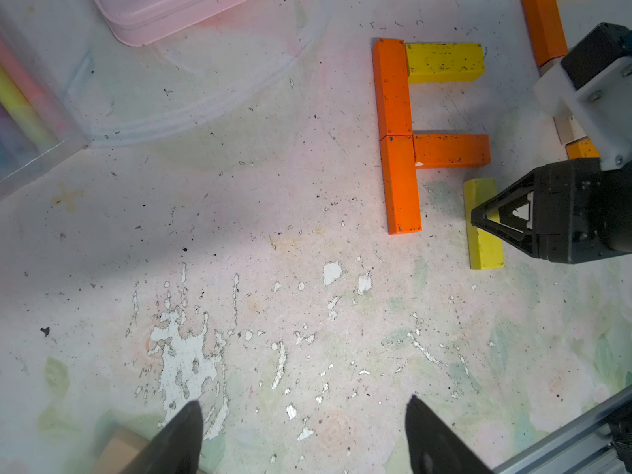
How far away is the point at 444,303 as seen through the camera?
0.928ft

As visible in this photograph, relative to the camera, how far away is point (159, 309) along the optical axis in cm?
21.4

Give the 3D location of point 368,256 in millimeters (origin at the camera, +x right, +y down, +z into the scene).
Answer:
(51, 20, 265)

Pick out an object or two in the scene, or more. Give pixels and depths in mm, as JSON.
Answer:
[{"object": "yellow block", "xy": [443, 63], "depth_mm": 286}]

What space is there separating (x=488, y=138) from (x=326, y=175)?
0.590ft

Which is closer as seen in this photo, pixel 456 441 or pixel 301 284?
pixel 456 441

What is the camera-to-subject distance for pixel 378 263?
267 millimetres

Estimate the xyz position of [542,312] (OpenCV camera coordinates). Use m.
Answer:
(0.259, 0.082, 0.314)

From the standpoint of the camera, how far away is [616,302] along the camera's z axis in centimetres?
34.4

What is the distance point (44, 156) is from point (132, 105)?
0.242ft

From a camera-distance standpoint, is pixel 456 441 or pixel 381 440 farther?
pixel 381 440

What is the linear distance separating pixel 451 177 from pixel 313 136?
0.155 m

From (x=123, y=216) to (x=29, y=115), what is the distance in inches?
3.55

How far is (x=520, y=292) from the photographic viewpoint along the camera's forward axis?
308 mm

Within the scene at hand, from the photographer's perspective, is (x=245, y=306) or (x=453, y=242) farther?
(x=453, y=242)

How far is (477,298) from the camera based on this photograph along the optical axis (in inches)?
11.55

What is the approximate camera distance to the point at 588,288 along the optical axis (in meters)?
0.334

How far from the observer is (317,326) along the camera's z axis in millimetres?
246
